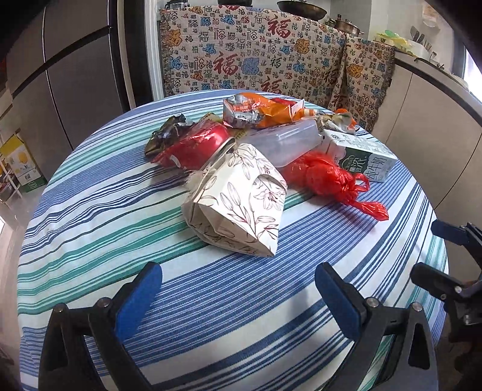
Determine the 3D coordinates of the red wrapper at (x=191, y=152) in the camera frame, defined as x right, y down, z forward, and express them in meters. (-0.040, -0.048, 0.157)
